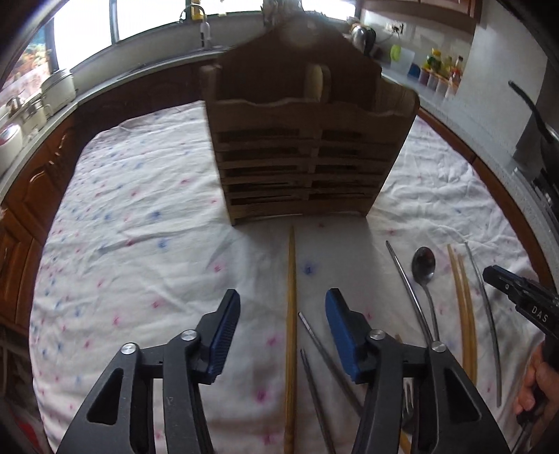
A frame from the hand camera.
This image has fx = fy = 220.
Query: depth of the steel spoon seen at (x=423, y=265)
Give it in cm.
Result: 17.3
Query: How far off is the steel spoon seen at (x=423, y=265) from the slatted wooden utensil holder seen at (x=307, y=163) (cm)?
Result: 14.2
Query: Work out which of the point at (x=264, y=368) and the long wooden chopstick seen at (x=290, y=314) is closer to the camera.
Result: point at (x=264, y=368)
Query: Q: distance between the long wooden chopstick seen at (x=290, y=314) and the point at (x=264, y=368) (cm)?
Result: 4.6
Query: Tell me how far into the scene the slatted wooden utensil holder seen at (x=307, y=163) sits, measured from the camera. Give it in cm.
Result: 15.2
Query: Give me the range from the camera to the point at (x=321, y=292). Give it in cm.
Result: 16.7
